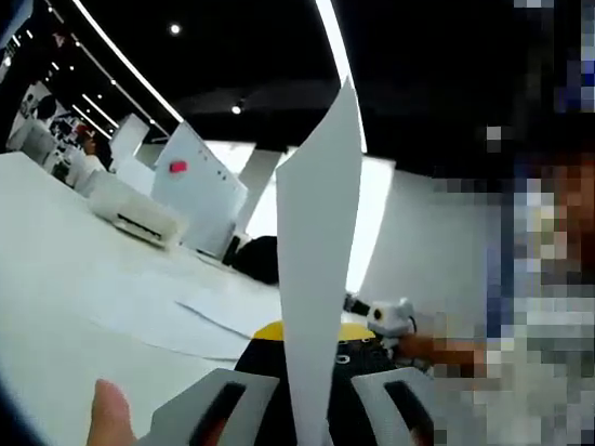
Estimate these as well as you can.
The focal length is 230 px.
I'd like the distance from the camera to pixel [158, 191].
about 1056 mm
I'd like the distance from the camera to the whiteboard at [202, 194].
about 1380 mm
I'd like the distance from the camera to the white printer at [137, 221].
about 711 mm
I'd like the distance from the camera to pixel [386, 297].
about 2275 mm
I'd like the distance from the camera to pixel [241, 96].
about 2886 mm
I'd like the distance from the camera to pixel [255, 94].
about 2760 mm
